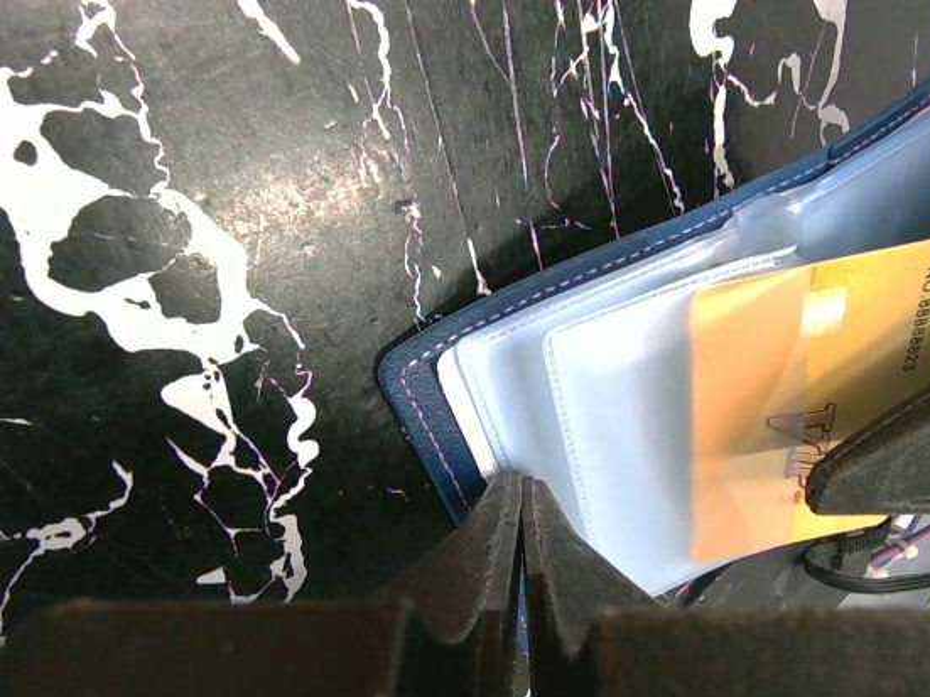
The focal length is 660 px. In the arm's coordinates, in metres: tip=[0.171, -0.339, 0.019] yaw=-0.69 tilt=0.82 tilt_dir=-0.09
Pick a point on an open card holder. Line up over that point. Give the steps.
Open card holder: at (591, 389)
Going straight down, the gripper lands at: (503, 480)
Offset right in the image ≈ 0.010 m
Offset up in the image ≈ 0.027 m
Image right, in the arm's axes = (cos(yaw), sin(yaw)) = (cos(-0.69), sin(-0.69)) = (0.771, -0.637)
Image up, in the arm's axes = (-sin(yaw), cos(yaw)) = (0.637, 0.771)
Move = offset right · image right + offset up · image up = 0.010 · (0.771, -0.637) + 0.027 · (0.637, 0.771) = (0.025, 0.014) m
Goal = tip + move = (0.171, -0.339) + (0.025, 0.014) = (0.196, -0.325) m
Distance to move = √(0.025² + 0.014²) = 0.029 m
Lined up before the move (within 0.02 m)? 0.029 ≥ 0.02, so no
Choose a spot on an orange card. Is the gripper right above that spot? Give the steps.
Orange card: at (811, 389)
Going straight down, the gripper lands at: (503, 480)
Offset right in the image ≈ 0.046 m
Offset up in the image ≈ 0.025 m
Image right, in the arm's axes = (cos(yaw), sin(yaw)) = (cos(-0.69), sin(-0.69)) = (0.771, -0.637)
Image up, in the arm's axes = (-sin(yaw), cos(yaw)) = (0.637, 0.771)
Move = offset right · image right + offset up · image up = 0.046 · (0.771, -0.637) + 0.025 · (0.637, 0.771) = (0.051, -0.010) m
Goal = tip + move = (0.171, -0.339) + (0.051, -0.010) = (0.222, -0.349) m
Distance to move = √(0.051² + (-0.010)²) = 0.052 m
Lined up (within 0.02 m)? 0.052 ≥ 0.02, so no
